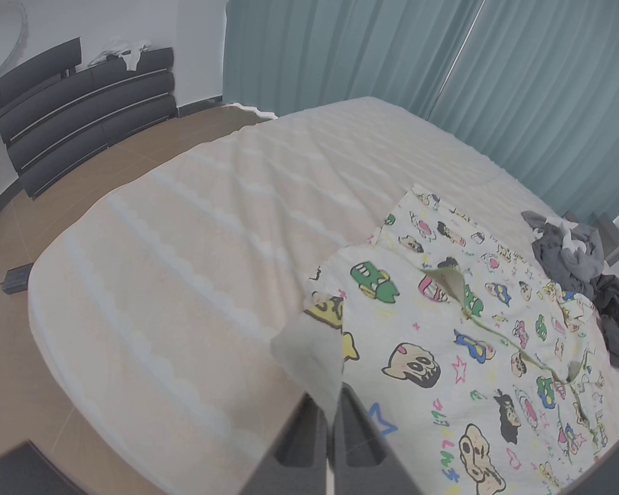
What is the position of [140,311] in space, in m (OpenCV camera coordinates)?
(-0.151, 0.052, 0.160)

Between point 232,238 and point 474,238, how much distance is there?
0.395m

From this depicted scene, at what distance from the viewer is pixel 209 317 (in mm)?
171

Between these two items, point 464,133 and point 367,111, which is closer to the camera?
point 367,111

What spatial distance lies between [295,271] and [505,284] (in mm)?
338

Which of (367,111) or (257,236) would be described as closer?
(257,236)

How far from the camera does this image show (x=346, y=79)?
4.117 ft

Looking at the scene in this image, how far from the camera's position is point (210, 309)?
176 millimetres

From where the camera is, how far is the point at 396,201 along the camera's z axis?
347mm

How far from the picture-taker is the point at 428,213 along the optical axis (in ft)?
1.130

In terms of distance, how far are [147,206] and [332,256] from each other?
0.242 m

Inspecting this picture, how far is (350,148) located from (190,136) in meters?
1.343

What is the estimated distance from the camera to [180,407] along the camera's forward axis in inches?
4.71

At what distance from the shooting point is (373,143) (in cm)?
52.0

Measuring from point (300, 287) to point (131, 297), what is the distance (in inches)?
6.38

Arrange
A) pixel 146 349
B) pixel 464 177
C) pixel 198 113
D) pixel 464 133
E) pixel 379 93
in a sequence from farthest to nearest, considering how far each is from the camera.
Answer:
pixel 198 113 → pixel 379 93 → pixel 464 133 → pixel 464 177 → pixel 146 349

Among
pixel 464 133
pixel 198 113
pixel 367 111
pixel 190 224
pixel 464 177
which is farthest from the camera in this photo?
pixel 198 113

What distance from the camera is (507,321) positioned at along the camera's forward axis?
0.706ft

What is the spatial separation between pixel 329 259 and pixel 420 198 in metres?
0.258

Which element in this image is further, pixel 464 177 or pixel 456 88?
pixel 456 88

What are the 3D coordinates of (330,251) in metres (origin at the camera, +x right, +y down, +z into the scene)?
(0.024, 0.004, 0.244)

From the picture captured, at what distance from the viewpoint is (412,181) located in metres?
0.416

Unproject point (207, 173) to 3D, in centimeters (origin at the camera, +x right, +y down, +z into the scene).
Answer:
(-15.3, -11.2, 30.6)
